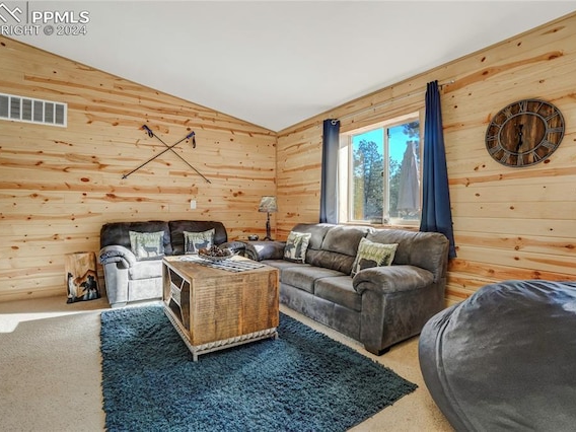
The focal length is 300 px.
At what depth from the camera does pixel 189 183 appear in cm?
482

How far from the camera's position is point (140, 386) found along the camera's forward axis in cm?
189

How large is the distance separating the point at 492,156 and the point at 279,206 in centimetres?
352

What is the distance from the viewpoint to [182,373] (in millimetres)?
2047

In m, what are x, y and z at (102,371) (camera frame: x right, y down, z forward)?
(-1.28, 1.08, 2.07)

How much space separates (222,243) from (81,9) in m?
2.99

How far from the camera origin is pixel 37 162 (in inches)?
149

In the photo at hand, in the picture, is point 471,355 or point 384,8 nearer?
point 471,355

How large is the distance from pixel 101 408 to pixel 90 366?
1.86 feet

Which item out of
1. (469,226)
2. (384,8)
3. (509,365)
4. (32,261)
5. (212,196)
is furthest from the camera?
(212,196)

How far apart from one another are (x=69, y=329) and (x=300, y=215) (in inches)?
130

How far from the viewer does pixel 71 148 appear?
3.97m

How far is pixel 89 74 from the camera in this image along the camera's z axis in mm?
4062

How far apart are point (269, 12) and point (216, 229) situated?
2.98 metres

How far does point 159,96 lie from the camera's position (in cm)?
456

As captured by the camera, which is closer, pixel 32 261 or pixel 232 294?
pixel 232 294

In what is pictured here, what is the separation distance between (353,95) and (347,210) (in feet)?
5.04

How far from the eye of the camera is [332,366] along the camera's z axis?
2.15 metres

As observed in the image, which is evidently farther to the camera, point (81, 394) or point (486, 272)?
point (486, 272)

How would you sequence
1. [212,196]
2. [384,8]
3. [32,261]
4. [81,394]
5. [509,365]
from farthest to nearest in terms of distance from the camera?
1. [212,196]
2. [32,261]
3. [384,8]
4. [81,394]
5. [509,365]

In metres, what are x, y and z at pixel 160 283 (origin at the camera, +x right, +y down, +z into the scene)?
(-1.54, 0.82, 3.64)

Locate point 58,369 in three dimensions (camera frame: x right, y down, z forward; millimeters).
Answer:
(-1624, 1086, 2122)

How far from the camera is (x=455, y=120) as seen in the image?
9.51 feet
